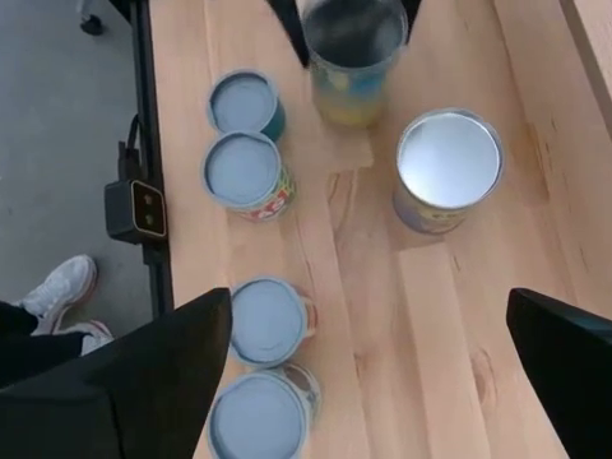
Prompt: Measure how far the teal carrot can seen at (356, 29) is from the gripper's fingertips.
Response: 8.4 in

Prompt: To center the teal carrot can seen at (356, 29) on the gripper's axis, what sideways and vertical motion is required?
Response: right: 0.1 in, up: 3.3 in

